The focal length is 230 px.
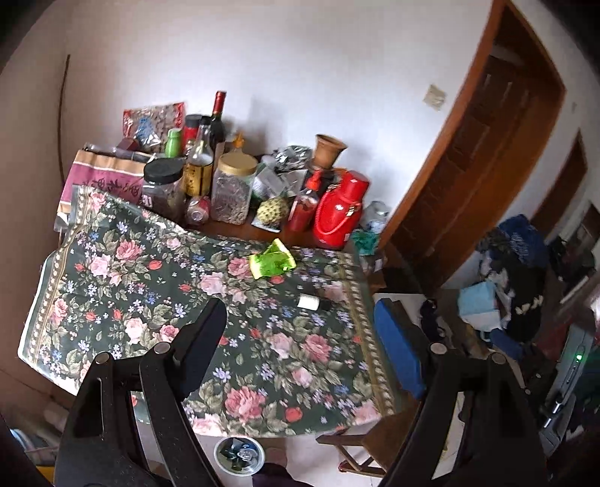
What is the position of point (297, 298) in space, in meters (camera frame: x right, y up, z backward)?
(-0.006, -0.115, -0.449)

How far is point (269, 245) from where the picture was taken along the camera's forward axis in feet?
1.70

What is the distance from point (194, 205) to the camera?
19.02 inches

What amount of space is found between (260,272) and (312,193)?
0.23 meters

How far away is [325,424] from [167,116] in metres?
0.88

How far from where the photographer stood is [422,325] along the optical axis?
1354 millimetres

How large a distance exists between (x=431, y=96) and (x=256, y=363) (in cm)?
93.9

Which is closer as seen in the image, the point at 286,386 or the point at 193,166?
the point at 286,386

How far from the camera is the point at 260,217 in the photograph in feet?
1.80

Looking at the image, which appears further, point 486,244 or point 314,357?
point 486,244

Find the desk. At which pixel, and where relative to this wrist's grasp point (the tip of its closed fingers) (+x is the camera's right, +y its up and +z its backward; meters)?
(113,285), offset (-0.357, -0.049, -0.195)

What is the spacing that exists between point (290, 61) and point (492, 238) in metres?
1.47

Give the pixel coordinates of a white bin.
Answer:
[238,455]

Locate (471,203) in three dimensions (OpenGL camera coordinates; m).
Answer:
(1.183, 0.263, -1.256)

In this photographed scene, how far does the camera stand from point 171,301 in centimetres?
35.6

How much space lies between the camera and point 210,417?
242 mm

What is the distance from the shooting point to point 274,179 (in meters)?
0.64

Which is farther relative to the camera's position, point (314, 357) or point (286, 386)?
point (314, 357)

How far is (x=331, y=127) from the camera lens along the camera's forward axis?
703 mm
